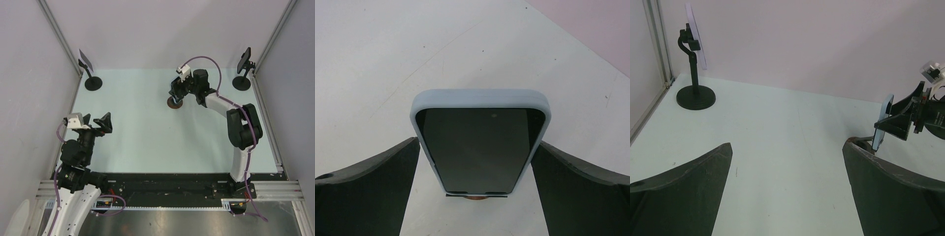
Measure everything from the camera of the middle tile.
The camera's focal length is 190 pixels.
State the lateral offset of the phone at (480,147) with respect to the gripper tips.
right: 0.005 metres
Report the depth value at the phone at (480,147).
approximately 0.123 metres
